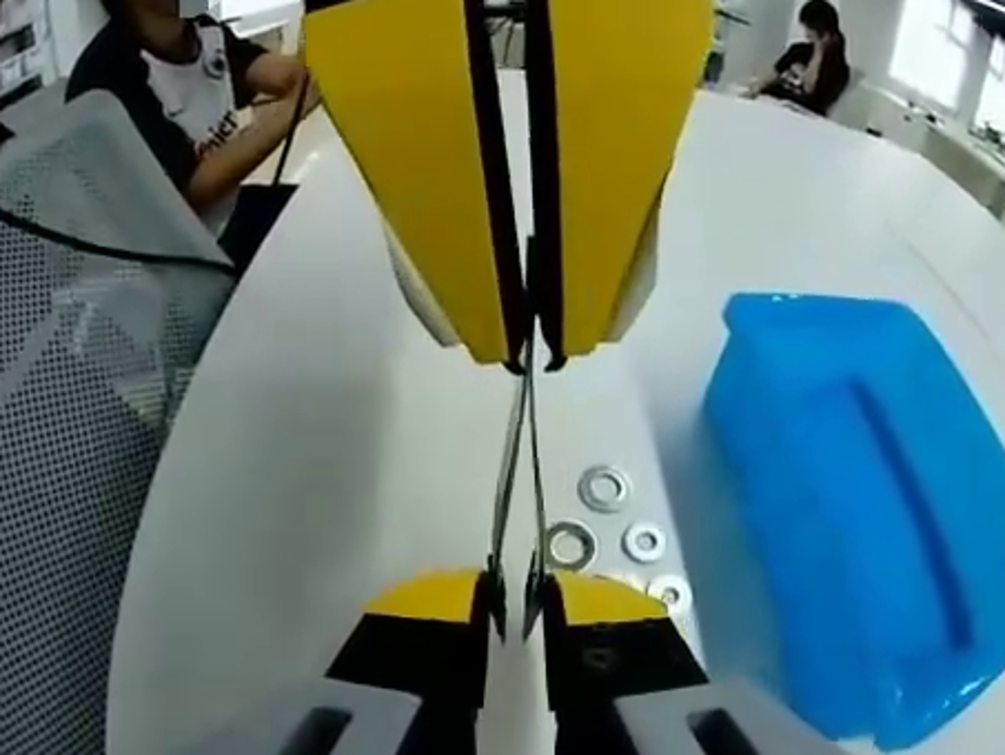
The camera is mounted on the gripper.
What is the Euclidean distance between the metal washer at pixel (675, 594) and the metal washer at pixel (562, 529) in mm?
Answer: 46 millimetres
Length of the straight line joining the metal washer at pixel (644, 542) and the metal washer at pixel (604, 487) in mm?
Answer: 26 millimetres
